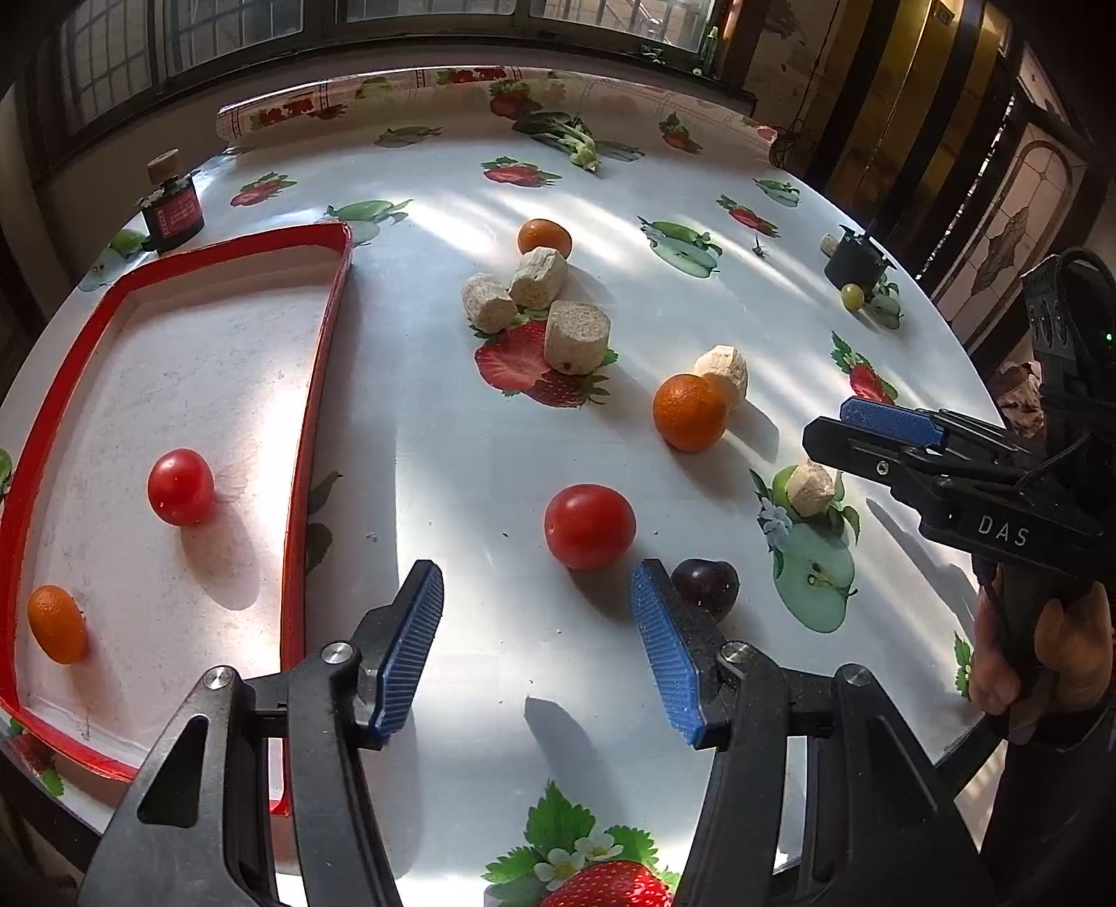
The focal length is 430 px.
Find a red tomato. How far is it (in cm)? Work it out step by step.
Position in the image: (590, 525)
Edge pixels: (543, 527), (636, 527)
Size in the image = 636 - 543 = 93 px
True size ≈ 3.3 cm
Depth = focal length · true size / size in the image = 430 · 3.3 / 93 = 15.3 cm
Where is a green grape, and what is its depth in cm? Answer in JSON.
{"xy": [851, 297], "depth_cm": 31.3}
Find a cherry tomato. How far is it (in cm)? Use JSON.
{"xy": [180, 487], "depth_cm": 12.5}
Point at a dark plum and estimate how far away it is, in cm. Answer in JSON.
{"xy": [706, 588], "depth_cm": 14.1}
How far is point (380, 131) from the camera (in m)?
0.416
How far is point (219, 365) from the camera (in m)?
0.186
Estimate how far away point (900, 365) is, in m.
0.293
